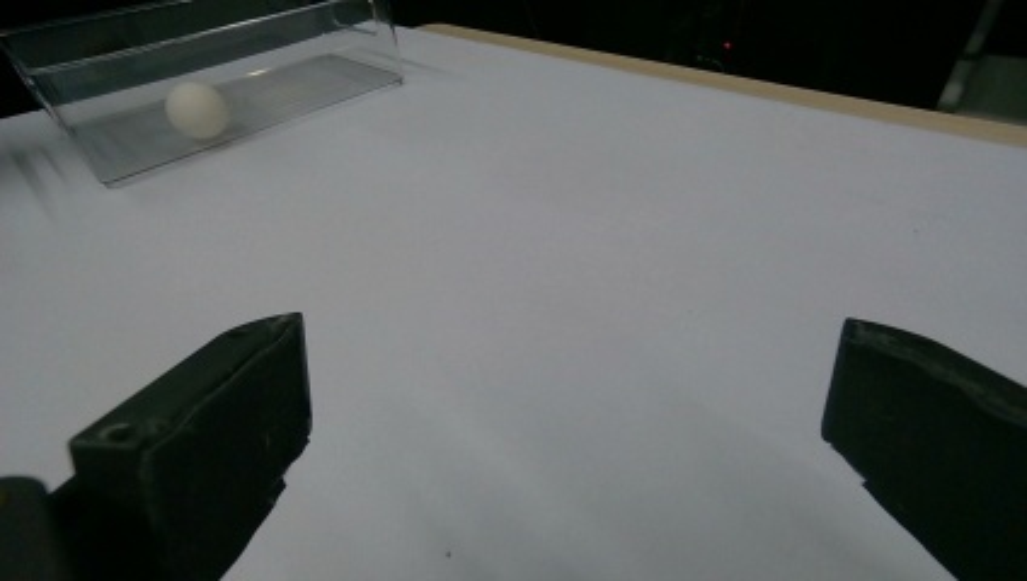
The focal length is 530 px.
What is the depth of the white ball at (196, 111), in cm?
37.3
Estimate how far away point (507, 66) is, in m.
0.496
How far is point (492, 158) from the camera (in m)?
0.352
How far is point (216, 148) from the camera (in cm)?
39.7
